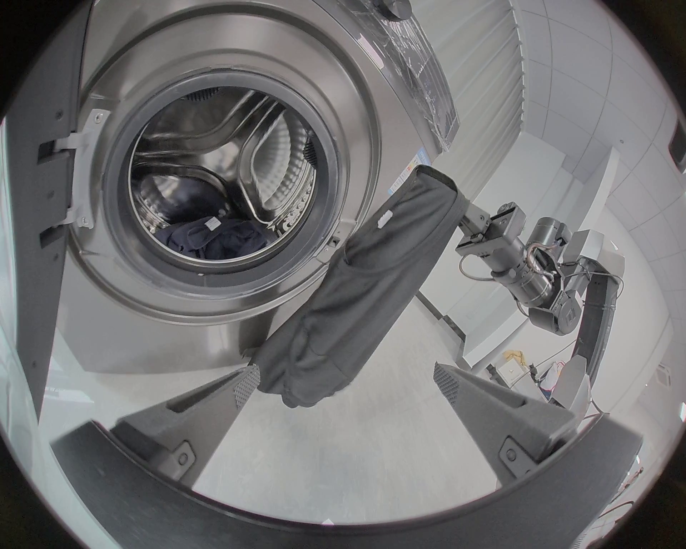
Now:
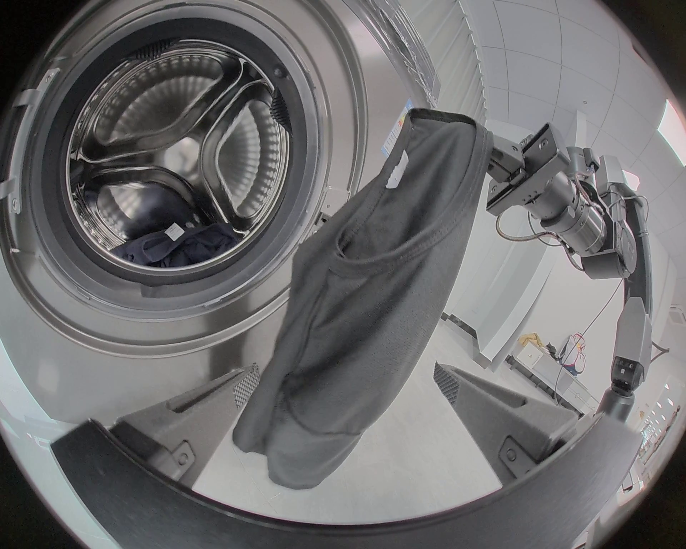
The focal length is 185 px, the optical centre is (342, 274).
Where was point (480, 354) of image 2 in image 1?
[461, 358]
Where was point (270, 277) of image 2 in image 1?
[293, 275]
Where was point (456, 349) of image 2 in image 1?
[441, 348]
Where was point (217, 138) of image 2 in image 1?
[254, 143]
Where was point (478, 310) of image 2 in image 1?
[472, 316]
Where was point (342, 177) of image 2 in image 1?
[352, 209]
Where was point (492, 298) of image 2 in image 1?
[488, 307]
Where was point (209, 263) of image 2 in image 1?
[242, 260]
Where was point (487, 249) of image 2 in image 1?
hidden
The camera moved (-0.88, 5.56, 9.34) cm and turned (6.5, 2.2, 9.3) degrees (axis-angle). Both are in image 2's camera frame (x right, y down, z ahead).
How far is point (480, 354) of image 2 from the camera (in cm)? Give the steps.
Match in image 1: (461, 358)
Lens distortion: too large to triangulate
Depth by eye ~ 129.0 cm
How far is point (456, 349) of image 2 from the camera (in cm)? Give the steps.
Match in image 1: (441, 348)
Lens distortion: too large to triangulate
Depth by eye ~ 140.5 cm
